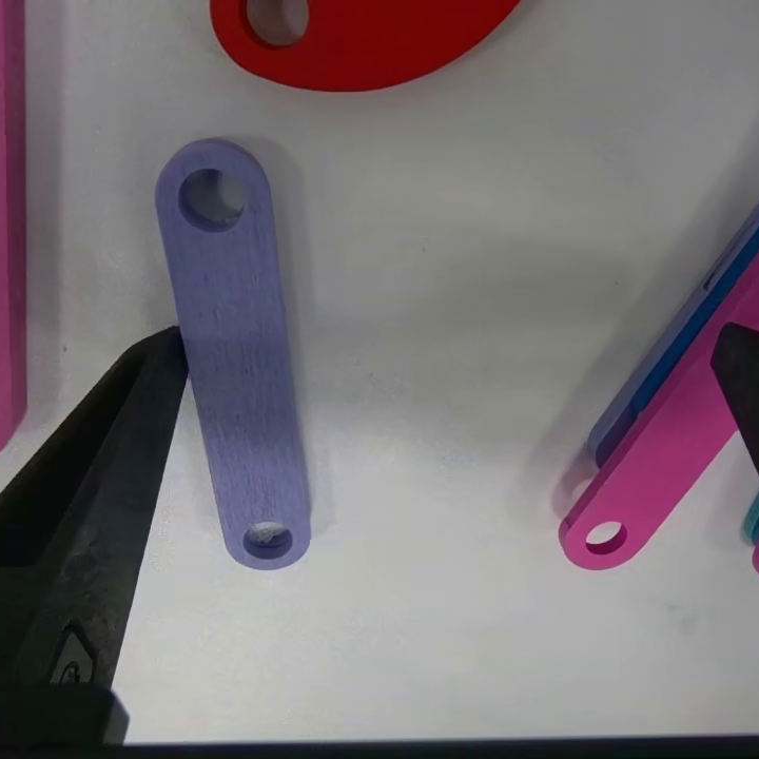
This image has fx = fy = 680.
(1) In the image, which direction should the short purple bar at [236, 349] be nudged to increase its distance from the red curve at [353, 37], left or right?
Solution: left
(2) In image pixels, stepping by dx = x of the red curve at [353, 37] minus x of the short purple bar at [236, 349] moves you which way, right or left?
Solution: right
